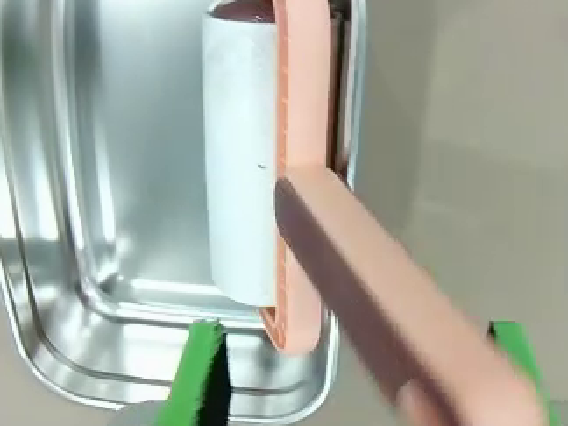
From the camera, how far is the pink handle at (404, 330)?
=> 0.123 m
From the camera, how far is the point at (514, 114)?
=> 0.230 m
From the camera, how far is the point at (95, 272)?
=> 0.280 m
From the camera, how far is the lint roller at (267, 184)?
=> 0.205 m
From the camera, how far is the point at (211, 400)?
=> 0.123 m
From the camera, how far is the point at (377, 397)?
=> 0.300 m
